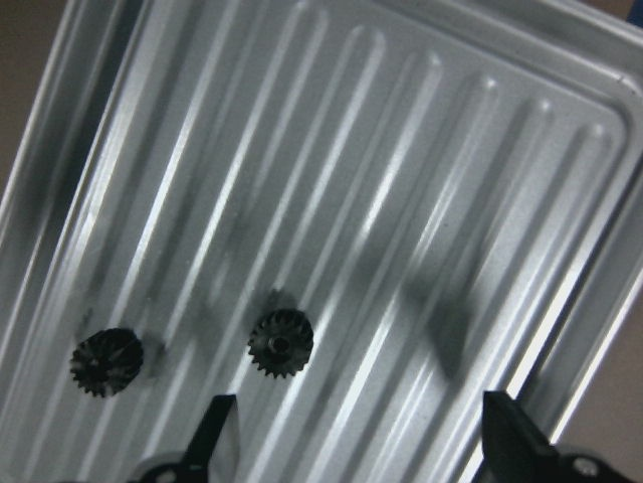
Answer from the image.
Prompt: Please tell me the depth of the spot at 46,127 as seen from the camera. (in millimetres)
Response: approx. 162 millimetres

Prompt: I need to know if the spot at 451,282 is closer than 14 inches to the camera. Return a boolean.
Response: true

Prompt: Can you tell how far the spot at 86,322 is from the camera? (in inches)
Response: approx. 6.7 inches

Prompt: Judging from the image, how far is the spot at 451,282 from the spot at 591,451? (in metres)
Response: approx. 0.080 metres

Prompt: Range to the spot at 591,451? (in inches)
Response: approx. 6.6 inches

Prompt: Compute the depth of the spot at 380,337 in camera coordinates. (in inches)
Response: approx. 6.5 inches

